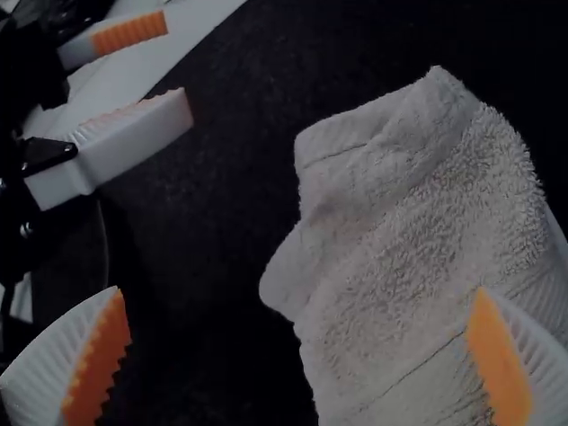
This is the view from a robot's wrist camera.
(1) In terms of depth, which comes first from the camera: the spot at pixel (207, 237) or the towel near (419, 259)?
Solution: towel near (419, 259)
(2) Compute the depth of the spot at pixel (89, 329) in camera coordinates. (Unit: mm) No need to be exact.
Solution: 103
(3) From where the camera is, is the spot at pixel (435, 246) the more distant one compared to the spot at pixel (68, 45)? Yes or no?
Solution: no
(4) Estimate the real-world distance between the spot at pixel (435, 246) and the towel near (419, 259). (Unit: mm) No need to be exact.
Solution: 6
(5) Looking at this photo, is the spot at pixel (429, 220) or the spot at pixel (278, 98) farther from where the picture was taken?
Solution: spot at pixel (278, 98)
(6) Find the distance between the spot at pixel (166, 126) and the camera. (Unit: mm) No need to be exact.
Solution: 149
(7) Report the point-to-point distance between the spot at pixel (429, 220) and the spot at pixel (166, 126). (Unit: mm) No need to be exact.
Solution: 84
